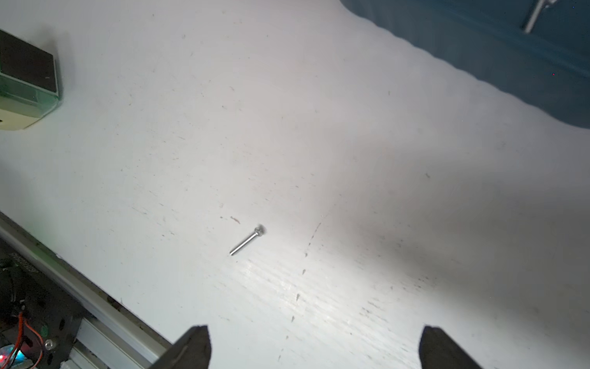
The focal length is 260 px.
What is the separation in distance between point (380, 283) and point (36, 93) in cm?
37.4

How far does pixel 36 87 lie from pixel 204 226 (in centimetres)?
22.8

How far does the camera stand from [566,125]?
15.4 centimetres

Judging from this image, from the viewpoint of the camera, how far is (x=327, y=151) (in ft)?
0.662

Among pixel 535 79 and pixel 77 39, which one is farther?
pixel 77 39

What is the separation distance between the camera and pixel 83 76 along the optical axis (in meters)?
0.296

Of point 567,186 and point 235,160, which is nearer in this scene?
point 567,186

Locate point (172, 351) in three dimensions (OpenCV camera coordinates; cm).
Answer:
(-3.8, 4.9, 8.3)

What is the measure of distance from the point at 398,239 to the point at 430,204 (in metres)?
0.031

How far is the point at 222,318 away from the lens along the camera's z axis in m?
0.219

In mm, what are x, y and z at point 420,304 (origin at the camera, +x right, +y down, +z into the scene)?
(86, 76, 171)

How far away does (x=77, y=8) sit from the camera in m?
0.309

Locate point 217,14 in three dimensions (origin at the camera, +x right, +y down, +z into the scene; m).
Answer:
(-0.070, -0.144, 0.247)

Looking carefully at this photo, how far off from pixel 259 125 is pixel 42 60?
25.3 centimetres

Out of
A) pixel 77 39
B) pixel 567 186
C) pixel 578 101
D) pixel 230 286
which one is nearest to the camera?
pixel 578 101

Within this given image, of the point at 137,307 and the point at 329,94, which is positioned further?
the point at 137,307

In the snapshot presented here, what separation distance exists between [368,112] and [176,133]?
0.566 feet

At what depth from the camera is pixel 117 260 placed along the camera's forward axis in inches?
10.21

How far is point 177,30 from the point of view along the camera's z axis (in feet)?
0.854

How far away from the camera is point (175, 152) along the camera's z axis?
0.249 m

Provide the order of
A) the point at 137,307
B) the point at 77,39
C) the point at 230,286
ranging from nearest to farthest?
the point at 230,286
the point at 137,307
the point at 77,39

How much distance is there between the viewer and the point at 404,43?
0.624 feet

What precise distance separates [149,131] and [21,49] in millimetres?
150
